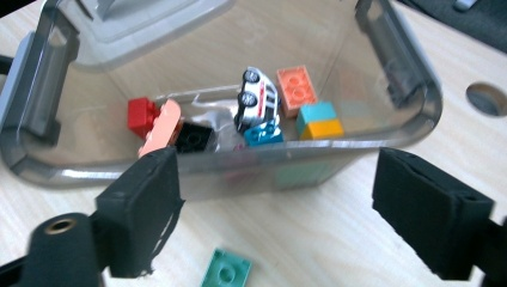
width of the orange brick at (297, 89) in scene (millimeters) = 35
the green brick at (225, 270)/the orange brick at (297, 89) farther from lens = orange brick
viewer distance to the teal-and-yellow brick at (321, 124) (millimeters) = 247
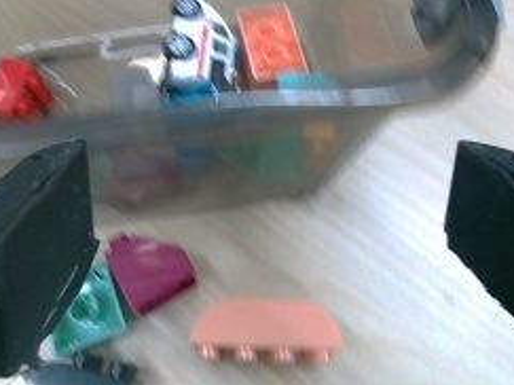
width of the salmon brick at (267, 328) in scene (millimeters) = 26
the salmon brick at (267, 328)/the car at (197, 39) farther from lens = car
